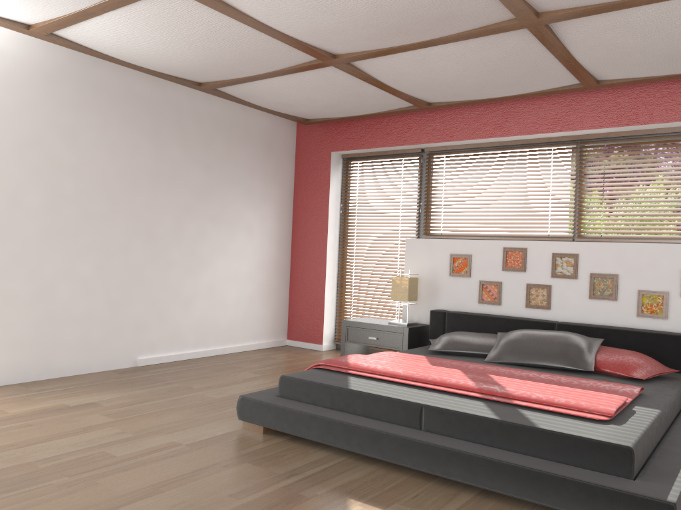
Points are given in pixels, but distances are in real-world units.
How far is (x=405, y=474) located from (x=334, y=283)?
3.68 m

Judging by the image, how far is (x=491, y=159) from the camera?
5.42 meters

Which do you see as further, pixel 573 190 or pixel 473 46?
pixel 573 190

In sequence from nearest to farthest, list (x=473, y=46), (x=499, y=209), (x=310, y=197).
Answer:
1. (x=473, y=46)
2. (x=499, y=209)
3. (x=310, y=197)

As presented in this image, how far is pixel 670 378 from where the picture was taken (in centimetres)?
381

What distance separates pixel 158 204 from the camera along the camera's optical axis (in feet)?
16.7

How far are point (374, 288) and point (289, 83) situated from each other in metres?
2.32

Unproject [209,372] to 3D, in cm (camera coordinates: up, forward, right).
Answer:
(-97, 486, -108)

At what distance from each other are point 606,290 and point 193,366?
340cm

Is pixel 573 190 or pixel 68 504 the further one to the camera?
pixel 573 190

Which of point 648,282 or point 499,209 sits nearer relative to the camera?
point 648,282

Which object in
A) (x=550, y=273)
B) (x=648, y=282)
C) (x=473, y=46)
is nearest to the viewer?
(x=473, y=46)

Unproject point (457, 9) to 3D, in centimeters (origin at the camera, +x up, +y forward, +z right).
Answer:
(132, 316, 63)

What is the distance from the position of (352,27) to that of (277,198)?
308 cm

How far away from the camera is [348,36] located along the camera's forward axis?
3.57 meters

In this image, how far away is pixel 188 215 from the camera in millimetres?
5353

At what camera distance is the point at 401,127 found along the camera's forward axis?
572cm

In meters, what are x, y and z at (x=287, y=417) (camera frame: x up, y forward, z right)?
(-0.86, 3.12, -0.28)

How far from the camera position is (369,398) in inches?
118

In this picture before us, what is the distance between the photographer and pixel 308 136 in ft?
21.0

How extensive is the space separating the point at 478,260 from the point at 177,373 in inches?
106

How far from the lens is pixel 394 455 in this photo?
2.73 metres

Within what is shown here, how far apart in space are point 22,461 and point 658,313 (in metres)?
4.12
